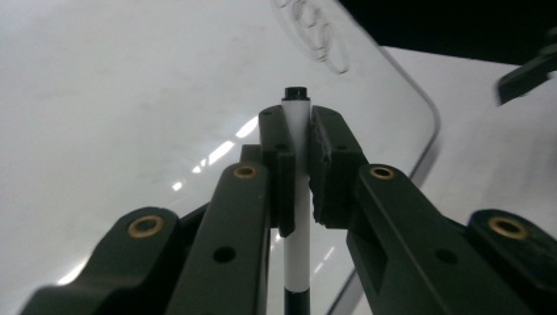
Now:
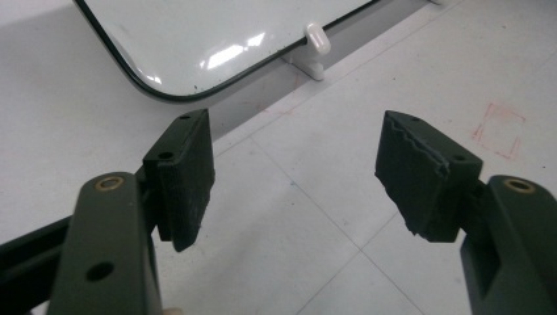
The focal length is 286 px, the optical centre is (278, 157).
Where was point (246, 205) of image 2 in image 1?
out of view
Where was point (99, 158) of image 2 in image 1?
out of view
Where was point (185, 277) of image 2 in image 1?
out of view
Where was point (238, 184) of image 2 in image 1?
out of view
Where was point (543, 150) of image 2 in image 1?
out of view
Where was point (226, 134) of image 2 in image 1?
out of view
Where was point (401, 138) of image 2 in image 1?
on the gripper
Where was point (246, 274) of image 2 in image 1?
out of view
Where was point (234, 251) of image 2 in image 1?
out of view
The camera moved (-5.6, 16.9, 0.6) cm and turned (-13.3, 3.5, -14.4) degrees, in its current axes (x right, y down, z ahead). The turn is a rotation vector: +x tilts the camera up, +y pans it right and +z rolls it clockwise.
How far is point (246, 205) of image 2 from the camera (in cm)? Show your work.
In image 1: out of view, so can't triangulate
Depth by eye ≈ 15.4 cm
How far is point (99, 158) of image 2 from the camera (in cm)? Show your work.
In image 1: out of view, so can't triangulate
Depth by eye ≈ 16.7 cm
